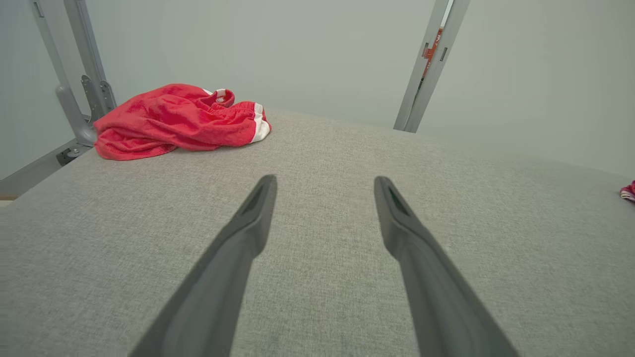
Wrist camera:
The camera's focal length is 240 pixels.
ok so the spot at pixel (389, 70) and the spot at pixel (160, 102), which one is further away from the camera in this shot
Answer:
the spot at pixel (389, 70)
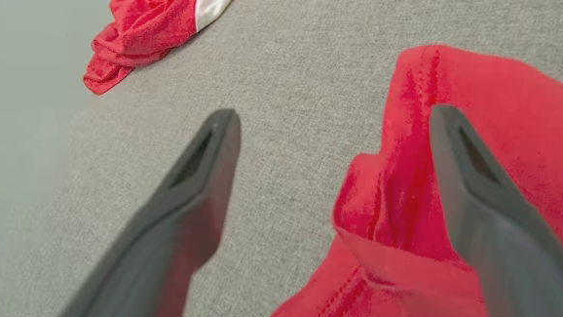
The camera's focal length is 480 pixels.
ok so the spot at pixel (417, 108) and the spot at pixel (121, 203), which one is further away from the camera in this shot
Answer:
the spot at pixel (121, 203)
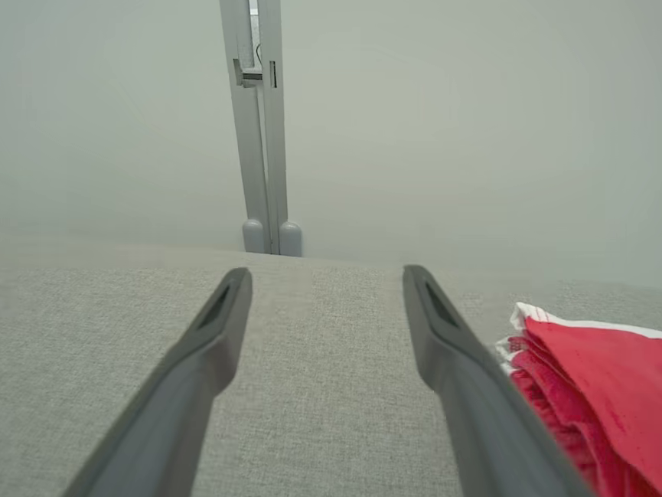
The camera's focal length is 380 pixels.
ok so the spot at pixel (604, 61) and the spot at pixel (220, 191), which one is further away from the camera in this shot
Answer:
the spot at pixel (220, 191)
